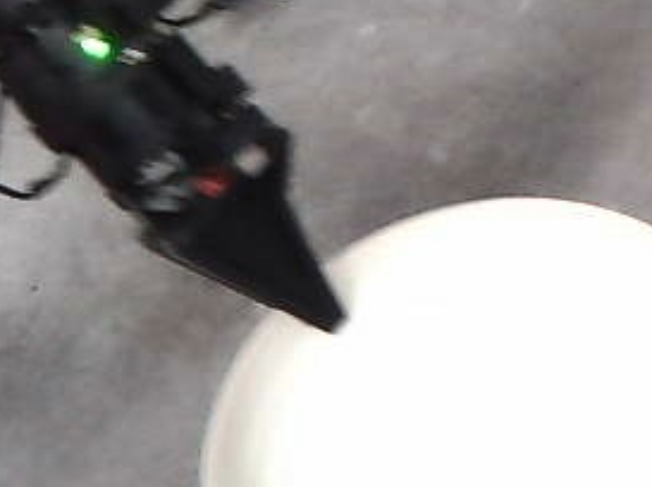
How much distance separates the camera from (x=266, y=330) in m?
0.405

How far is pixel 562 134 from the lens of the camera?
1.943 feet

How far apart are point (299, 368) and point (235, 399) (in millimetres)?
26

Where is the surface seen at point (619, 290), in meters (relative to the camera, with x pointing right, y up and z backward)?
(0.102, -0.016, -0.368)

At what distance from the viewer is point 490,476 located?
1.187 feet

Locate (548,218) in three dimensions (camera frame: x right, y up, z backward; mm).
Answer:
(80, 9, -387)

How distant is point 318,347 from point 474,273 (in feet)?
0.209

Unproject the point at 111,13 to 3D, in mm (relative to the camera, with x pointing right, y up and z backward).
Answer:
(-66, 71, -350)

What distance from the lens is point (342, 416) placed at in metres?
0.387

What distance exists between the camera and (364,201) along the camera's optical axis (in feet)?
1.981

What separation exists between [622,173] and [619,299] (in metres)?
0.209

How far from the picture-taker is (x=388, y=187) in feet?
1.987

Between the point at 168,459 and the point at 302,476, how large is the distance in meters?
0.163

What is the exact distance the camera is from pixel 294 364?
15.69 inches

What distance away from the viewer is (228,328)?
1.866 feet

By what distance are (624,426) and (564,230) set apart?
0.074 metres

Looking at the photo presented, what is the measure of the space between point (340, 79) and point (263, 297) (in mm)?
323

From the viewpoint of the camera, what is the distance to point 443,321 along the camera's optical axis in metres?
0.391
